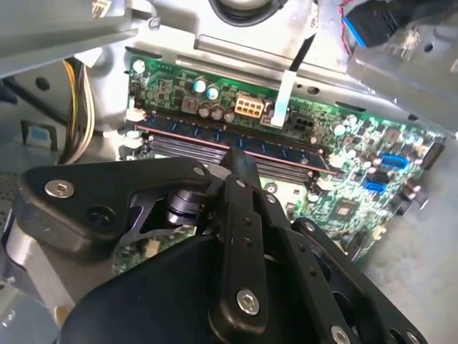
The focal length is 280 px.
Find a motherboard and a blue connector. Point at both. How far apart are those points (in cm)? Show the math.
Motherboard: pixel (361, 163), depth: about 22.6 cm
Blue connector: pixel (390, 160), depth: about 22.4 cm
Difference across the image: about 2.2 cm
Depth difference = 22.6 - 22.4 = 0.2 cm
Distance = sqrt(difference across the image^2 + depth difference^2) = sqrt(2.2^2 + 0.2^2) = 2.2 cm
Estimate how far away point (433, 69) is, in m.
0.121
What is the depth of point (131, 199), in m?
0.082
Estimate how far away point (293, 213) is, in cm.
25.5
